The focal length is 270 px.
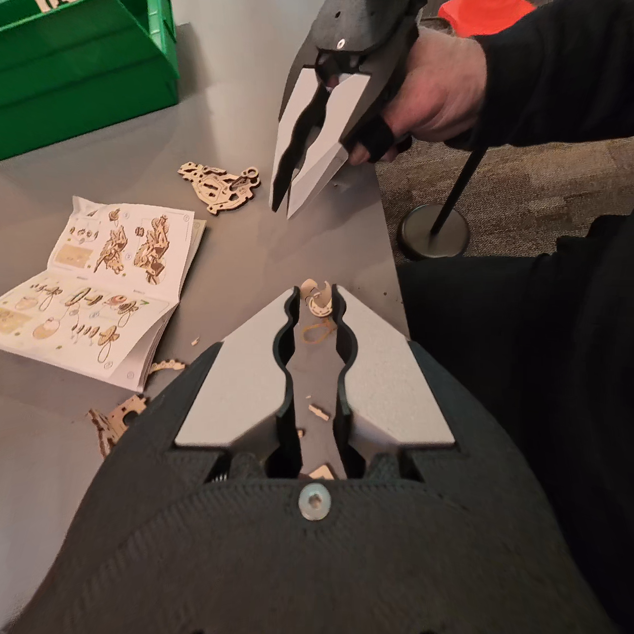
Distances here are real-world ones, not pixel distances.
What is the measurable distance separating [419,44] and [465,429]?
0.243 m

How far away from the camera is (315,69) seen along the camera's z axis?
19.4cm

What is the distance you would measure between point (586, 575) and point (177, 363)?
1.060 feet

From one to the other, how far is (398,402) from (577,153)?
4.738ft

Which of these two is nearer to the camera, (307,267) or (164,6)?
(307,267)

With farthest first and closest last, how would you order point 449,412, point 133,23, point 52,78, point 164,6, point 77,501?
point 164,6
point 52,78
point 133,23
point 77,501
point 449,412

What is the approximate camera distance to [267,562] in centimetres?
4.2

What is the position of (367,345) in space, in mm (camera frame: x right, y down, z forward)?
(17, 10, 92)

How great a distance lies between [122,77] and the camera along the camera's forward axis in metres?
0.285

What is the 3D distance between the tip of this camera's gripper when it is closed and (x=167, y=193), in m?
0.249

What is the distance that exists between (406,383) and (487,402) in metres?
0.189

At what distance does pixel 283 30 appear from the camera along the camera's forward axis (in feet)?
1.101

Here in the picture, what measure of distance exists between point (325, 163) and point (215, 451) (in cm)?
19.0

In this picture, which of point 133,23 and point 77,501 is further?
point 133,23

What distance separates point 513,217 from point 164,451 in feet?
3.988

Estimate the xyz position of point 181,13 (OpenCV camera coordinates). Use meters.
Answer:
(-0.188, -0.422, 0.370)

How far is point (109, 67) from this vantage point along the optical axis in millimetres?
274

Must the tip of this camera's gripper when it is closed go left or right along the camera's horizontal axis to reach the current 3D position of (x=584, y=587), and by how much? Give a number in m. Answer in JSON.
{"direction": "right", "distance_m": 0.043}

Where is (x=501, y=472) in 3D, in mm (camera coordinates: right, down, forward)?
(40, 33, 57)

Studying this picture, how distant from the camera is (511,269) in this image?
272 mm

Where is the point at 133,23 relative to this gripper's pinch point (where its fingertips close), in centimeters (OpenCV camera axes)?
(-17.0, -25.6, 9.4)

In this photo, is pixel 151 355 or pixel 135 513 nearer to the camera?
pixel 135 513

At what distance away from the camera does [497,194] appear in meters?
0.978

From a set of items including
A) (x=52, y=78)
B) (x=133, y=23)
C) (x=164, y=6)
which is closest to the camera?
(x=133, y=23)

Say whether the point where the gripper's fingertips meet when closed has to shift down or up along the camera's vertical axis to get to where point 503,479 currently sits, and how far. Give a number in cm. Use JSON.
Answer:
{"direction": "down", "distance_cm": 5.0}

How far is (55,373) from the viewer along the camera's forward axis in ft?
0.842

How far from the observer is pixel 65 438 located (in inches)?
9.42
